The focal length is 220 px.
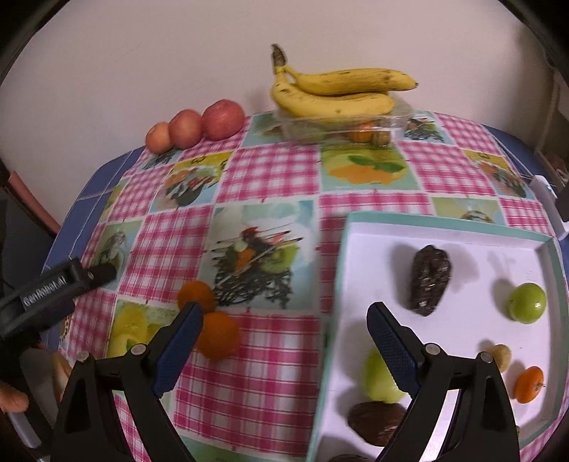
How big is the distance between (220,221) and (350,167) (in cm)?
16.4

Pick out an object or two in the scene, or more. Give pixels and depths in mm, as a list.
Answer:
- dark fruit [429,279]: 134 mm
- white tray [441,229]: 163 mm
- checked tablecloth [270,174]: 257 mm

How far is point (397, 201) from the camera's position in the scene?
0.655 ft

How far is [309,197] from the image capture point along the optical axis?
226mm

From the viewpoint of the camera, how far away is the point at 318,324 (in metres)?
0.16

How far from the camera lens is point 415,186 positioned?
206 millimetres

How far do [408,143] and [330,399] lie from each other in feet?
1.08

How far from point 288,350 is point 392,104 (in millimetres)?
316

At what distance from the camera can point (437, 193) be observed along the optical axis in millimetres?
195

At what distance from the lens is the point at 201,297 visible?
0.17 meters

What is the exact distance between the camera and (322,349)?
0.501 ft

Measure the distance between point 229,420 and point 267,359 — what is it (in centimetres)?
6.5

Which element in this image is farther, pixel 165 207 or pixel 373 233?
pixel 165 207

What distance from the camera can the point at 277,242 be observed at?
0.21 metres

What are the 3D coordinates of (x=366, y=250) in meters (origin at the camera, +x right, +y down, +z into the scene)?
(0.074, 0.006, 0.184)

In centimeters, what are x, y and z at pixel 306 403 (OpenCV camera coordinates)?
(1.7, 12.0, 13.2)

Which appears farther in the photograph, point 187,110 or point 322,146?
point 187,110

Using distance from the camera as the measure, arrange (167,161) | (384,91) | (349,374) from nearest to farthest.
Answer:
1. (349,374)
2. (384,91)
3. (167,161)
